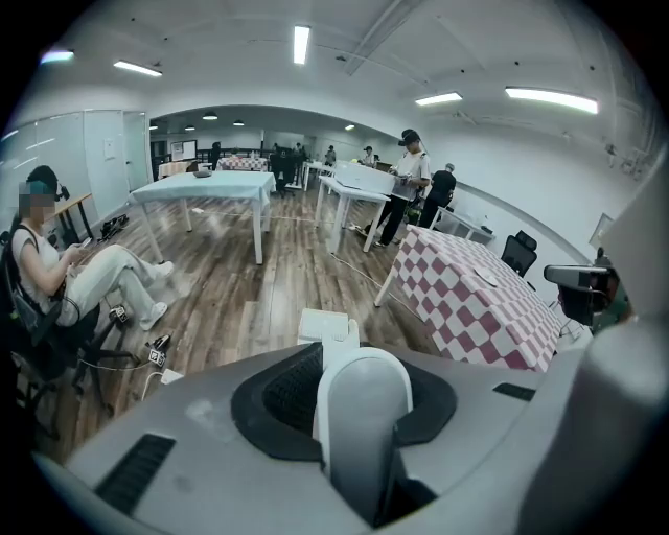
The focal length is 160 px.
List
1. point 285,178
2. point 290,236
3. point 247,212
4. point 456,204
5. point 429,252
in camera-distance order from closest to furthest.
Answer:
point 429,252, point 290,236, point 247,212, point 285,178, point 456,204

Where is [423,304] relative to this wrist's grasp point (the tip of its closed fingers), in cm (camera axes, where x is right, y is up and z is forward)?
(46.0, -14.9, 69.0)

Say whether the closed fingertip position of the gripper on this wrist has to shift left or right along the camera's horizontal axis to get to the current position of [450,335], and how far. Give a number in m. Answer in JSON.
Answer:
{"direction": "right", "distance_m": 0.506}

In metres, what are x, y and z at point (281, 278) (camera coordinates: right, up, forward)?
(-0.516, -0.098, 1.395)

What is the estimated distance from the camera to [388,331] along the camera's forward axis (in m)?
1.18

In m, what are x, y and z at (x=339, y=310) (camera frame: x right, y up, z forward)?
(0.005, -0.348, 1.253)

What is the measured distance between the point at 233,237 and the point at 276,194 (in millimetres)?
2155

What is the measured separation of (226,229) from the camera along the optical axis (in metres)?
1.84

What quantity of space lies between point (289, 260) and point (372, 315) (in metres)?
0.99

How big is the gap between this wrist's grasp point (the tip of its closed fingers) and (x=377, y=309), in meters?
1.32

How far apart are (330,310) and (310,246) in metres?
0.97

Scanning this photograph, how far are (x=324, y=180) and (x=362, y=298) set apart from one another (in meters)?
1.49

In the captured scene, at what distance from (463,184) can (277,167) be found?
4313 mm

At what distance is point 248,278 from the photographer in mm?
1296

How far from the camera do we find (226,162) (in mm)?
2525

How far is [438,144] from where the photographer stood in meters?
3.42

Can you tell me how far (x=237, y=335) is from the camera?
89.0 centimetres

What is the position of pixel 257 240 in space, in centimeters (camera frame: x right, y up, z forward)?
(-72.2, 24.1, 132.0)

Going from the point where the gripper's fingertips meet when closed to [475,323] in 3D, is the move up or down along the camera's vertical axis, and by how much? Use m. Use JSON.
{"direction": "down", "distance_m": 0.172}

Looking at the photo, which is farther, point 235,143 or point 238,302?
point 235,143

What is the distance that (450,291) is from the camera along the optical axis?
0.65 m

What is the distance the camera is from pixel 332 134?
4.19 m

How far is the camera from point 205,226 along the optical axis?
1796 mm

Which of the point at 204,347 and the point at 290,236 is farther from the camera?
the point at 290,236

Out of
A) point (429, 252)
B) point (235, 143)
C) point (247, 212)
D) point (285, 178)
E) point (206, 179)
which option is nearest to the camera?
point (429, 252)

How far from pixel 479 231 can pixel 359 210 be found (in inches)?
102.31

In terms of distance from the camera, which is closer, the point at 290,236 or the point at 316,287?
the point at 316,287
